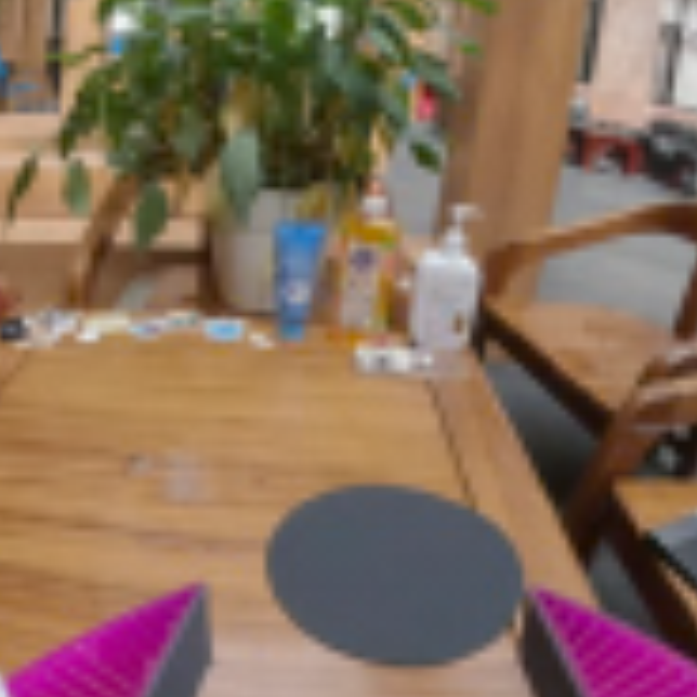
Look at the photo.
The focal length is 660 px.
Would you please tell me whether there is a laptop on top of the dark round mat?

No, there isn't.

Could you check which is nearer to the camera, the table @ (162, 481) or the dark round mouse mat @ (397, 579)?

the dark round mouse mat

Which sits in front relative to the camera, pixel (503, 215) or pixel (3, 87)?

pixel (503, 215)

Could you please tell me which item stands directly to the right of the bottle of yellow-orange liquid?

The white pump bottle

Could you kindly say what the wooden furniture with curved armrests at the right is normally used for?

Sitting on

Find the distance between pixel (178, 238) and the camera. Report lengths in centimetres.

182.1 cm

